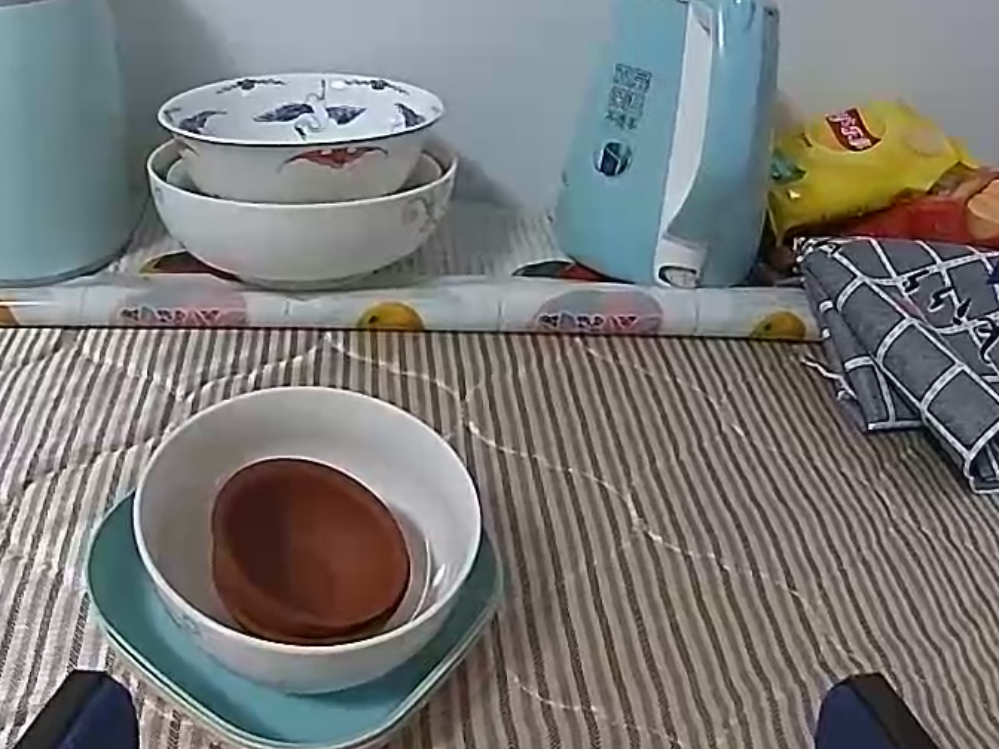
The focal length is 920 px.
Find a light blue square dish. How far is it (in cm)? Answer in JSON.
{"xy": [298, 731], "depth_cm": 29.7}
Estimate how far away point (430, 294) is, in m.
0.530
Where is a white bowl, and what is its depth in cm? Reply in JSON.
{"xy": [397, 455], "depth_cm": 35.0}
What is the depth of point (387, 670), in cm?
30.4
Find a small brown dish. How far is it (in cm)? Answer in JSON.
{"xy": [306, 550], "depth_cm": 32.2}
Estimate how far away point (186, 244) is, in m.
0.514
